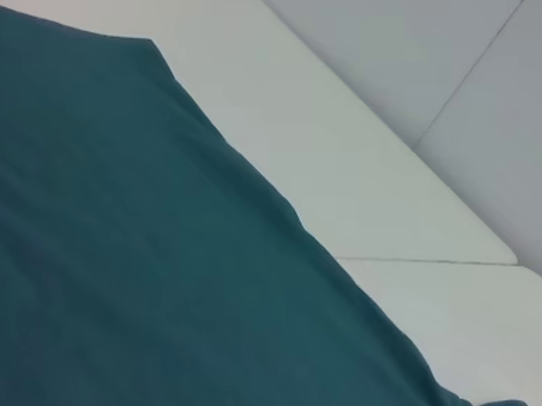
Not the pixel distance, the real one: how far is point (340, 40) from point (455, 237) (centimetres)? About 35.8 centimetres
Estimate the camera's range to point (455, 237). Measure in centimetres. About 85.9 centimetres
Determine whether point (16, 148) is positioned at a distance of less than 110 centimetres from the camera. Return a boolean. True
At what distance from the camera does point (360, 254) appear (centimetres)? About 69.0 centimetres
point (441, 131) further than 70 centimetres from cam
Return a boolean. True
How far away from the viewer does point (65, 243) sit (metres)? About 0.475 metres
